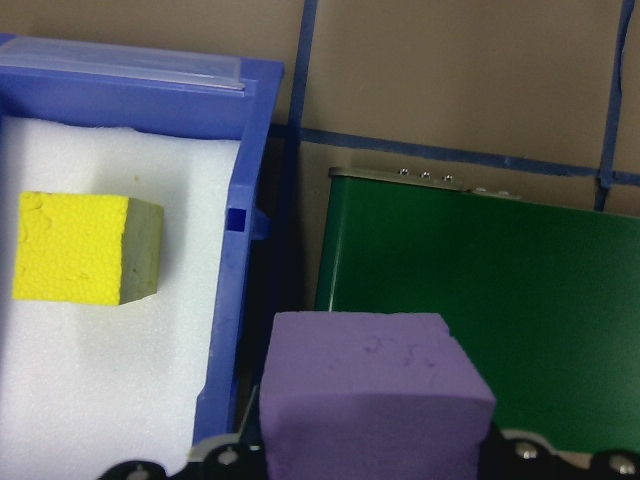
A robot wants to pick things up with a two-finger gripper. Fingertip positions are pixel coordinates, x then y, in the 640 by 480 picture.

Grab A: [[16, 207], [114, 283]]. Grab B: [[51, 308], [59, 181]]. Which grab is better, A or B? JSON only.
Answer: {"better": "B", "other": "finger_hits_object"}

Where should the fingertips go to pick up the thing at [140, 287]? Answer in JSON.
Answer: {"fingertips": [[54, 185], [136, 311]]}

